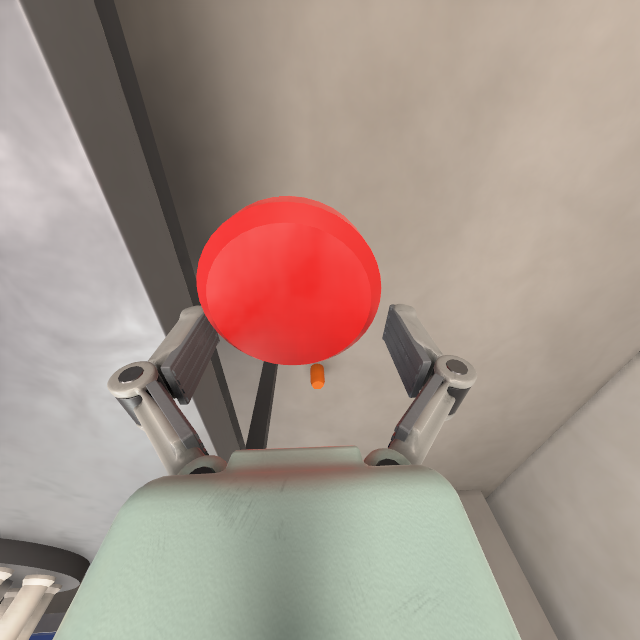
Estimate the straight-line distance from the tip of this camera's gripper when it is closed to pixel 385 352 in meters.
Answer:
1.11

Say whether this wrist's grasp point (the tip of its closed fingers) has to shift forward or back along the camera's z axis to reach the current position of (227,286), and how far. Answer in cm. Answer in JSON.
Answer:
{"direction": "back", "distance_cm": 5.3}

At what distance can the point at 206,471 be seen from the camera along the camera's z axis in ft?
0.20

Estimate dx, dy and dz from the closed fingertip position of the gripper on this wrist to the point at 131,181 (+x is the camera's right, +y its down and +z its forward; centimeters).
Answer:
(-10.4, -8.5, 0.8)

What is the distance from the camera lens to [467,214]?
32.54 inches

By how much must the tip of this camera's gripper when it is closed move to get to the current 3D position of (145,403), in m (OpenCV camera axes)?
(-0.050, 0.028, -0.053)

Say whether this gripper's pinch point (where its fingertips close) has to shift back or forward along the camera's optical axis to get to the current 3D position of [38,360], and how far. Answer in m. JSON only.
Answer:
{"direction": "forward", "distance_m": 0.051}

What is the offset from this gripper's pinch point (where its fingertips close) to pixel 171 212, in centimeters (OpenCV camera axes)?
(-13.9, -10.9, 10.3)

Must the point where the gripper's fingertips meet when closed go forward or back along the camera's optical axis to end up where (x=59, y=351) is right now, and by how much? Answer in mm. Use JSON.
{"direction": "forward", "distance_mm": 47}

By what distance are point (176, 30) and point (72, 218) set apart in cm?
78.9

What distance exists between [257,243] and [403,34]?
2.864 ft

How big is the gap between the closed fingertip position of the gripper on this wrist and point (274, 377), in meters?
0.88

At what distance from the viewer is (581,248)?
916mm

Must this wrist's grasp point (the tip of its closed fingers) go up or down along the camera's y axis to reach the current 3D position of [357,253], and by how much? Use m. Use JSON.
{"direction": "up", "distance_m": 0.023}

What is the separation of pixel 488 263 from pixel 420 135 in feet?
1.78

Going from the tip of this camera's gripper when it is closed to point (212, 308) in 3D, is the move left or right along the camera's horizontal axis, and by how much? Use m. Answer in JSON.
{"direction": "left", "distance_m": 0.029}

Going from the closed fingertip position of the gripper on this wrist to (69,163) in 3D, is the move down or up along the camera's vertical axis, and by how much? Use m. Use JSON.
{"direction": "up", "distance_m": 0.078}

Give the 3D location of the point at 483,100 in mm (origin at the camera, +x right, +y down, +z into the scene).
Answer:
(452, -607, 658)

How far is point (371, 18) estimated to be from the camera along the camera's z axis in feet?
1.85

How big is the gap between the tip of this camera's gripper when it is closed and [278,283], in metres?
0.06
